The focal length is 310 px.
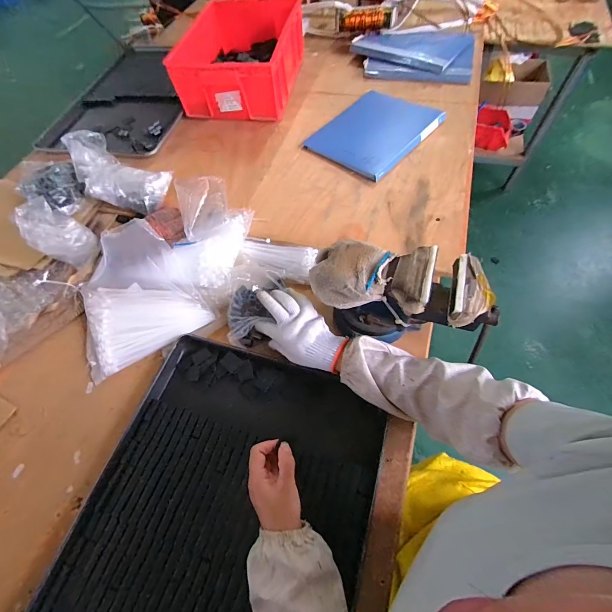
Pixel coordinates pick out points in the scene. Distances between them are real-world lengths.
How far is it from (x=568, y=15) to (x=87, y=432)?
2187 millimetres

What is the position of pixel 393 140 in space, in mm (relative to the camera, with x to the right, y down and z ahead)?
(229, -431, 815)

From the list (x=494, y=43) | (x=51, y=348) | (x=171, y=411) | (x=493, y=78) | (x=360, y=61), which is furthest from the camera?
(x=493, y=78)

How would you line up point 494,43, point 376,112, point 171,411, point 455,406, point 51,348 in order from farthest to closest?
point 494,43, point 376,112, point 51,348, point 171,411, point 455,406

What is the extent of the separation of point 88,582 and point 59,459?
0.628ft

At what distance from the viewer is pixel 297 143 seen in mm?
836

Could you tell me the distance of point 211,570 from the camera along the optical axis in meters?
0.411

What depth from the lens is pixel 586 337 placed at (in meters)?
1.183

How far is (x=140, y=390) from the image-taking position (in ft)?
1.847

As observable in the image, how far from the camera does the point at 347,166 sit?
0.770 metres

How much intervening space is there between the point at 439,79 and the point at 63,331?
3.925 feet

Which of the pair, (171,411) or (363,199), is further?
(363,199)

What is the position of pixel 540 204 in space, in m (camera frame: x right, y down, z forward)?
(1.249, -0.541, 1.666)

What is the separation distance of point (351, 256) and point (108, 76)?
1184 mm

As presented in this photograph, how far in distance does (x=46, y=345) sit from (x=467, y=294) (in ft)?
2.481

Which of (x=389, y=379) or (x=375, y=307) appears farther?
(x=375, y=307)

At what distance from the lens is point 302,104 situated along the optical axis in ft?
3.061

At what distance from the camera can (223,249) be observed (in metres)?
0.647

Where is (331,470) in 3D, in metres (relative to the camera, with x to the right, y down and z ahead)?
(0.038, 0.239, 0.454)

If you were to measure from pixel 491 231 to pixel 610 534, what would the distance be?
1.497 meters

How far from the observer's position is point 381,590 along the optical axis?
1.289ft

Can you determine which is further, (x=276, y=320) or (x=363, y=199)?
(x=363, y=199)

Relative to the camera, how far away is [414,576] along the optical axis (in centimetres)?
30.5
